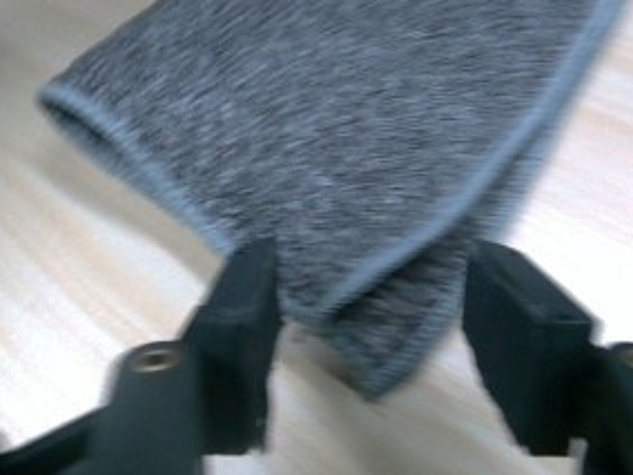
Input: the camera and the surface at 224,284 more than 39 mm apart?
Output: yes
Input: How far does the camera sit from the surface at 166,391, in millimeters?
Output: 60 mm
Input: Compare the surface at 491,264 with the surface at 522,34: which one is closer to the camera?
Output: the surface at 491,264
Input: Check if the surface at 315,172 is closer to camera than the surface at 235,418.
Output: no
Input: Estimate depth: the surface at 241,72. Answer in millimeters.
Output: 176 mm
